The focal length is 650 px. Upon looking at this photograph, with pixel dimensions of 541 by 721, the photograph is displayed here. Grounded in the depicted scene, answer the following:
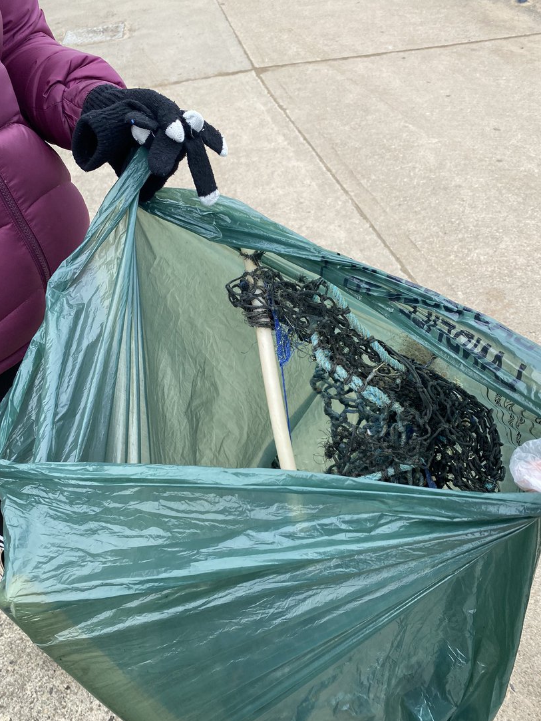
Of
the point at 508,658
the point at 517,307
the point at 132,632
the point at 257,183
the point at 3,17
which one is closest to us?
the point at 132,632

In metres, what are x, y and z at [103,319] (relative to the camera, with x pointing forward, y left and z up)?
(0.99, 0.26, 0.06)

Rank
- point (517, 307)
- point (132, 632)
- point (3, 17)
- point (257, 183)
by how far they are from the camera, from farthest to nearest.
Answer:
point (257, 183) > point (517, 307) > point (3, 17) > point (132, 632)

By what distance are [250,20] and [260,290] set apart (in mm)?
4462

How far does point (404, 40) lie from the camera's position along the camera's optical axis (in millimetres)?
4177

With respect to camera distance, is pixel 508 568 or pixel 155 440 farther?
pixel 155 440

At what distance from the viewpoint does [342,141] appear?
3285 millimetres

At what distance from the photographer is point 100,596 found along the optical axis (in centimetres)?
75

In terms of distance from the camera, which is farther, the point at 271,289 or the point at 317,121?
the point at 317,121

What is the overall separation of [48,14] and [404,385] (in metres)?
5.48

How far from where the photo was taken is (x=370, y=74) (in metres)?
3.83

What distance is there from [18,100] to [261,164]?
2.16 m

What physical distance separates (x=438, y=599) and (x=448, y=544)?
10 centimetres

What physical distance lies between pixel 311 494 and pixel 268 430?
0.56 meters

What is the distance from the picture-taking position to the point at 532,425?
965 mm

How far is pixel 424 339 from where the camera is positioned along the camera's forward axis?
1.04 m

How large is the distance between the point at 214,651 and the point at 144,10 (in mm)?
5428

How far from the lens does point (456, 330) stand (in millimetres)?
1000

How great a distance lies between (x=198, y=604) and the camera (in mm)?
775

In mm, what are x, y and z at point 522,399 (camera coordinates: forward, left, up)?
(932, -366, -56)

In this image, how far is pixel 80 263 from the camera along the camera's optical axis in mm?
960

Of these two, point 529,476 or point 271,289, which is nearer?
point 529,476

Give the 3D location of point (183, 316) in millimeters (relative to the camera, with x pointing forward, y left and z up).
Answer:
(1225, 164, 83)
